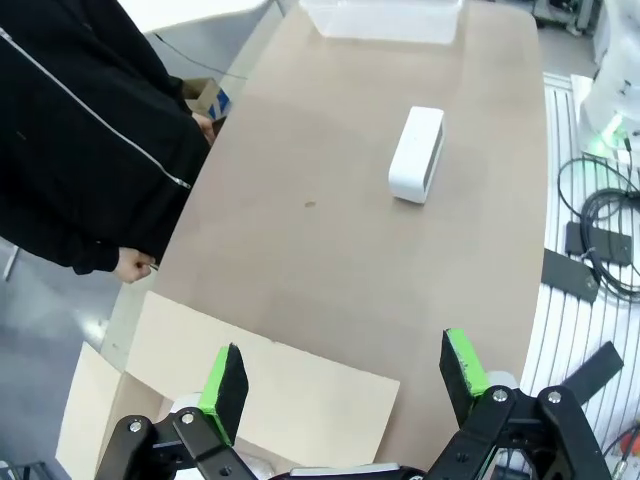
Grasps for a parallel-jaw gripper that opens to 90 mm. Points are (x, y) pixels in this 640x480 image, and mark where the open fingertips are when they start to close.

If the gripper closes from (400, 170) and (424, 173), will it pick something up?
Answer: No

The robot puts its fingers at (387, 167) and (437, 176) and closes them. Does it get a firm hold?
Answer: Yes

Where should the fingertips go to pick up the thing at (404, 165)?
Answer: [[393, 144], [443, 163]]

